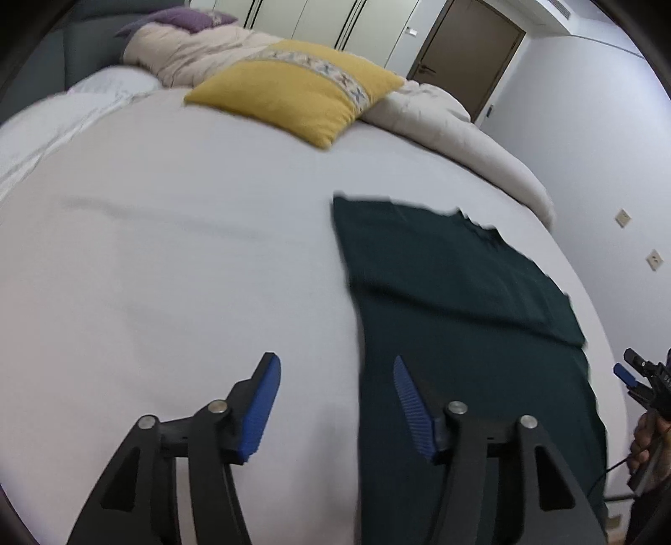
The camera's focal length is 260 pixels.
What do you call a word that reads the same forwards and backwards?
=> A palindrome
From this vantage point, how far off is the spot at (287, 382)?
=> 15.9 cm
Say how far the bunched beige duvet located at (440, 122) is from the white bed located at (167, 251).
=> 78.9 cm
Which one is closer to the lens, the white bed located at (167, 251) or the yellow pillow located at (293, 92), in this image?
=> The white bed
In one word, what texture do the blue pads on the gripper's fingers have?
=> Ribbed
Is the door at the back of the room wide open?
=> No, it's shut.
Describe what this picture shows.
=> A gripper with blue-padded fingers faces a white bed with a dark green garment laid out on it, with pillows and rumpled bedding further back and a hand holding another device at the right edge.
